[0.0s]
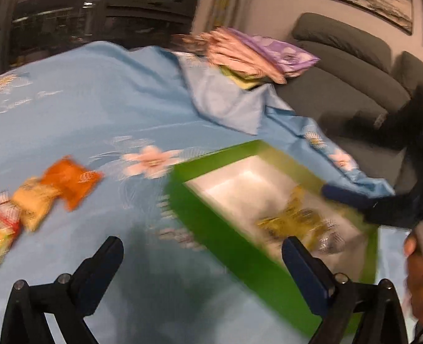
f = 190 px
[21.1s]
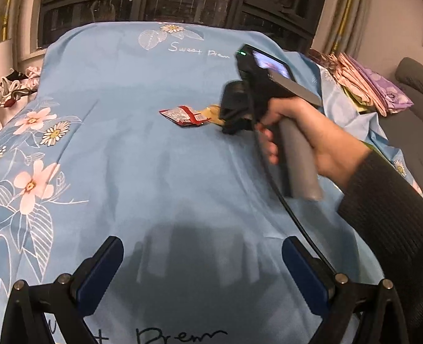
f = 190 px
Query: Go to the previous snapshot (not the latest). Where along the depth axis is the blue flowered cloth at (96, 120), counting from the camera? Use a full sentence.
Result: From where the picture was taken, the blue flowered cloth at (96, 120) is about 38.2 cm away.
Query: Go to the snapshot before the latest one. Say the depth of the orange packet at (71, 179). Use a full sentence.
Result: From the lens, the orange packet at (71, 179) is about 21.1 cm away.
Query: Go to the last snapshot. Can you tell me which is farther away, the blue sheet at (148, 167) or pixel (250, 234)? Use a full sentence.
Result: Depth comparison of the blue sheet at (148, 167) and pixel (250, 234): the farther is the blue sheet at (148, 167).
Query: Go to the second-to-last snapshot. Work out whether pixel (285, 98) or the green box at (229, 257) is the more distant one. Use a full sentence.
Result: Checking pixel (285, 98) against the green box at (229, 257), the farther from the camera turns out to be pixel (285, 98).
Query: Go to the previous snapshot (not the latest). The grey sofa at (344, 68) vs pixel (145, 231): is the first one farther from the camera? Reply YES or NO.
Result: YES
